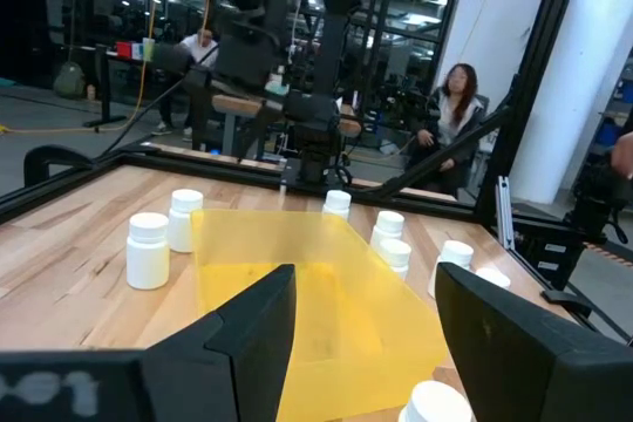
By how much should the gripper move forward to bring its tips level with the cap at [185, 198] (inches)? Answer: 13.0
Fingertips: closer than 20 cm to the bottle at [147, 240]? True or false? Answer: False.
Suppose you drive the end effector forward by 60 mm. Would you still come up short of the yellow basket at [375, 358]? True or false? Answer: True.
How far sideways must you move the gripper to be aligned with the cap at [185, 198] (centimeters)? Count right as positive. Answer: -18.8
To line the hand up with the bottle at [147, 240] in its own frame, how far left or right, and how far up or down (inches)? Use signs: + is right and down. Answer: -7.6, 3.6
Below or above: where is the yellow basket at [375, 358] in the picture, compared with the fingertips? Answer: Below.
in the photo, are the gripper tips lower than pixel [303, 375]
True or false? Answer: False.
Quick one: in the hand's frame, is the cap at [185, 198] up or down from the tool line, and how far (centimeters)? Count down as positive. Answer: 7.9
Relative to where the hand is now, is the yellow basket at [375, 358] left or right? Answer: right
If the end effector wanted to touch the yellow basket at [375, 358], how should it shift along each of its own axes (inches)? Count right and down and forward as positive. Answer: 0.7, 5.0, 4.6
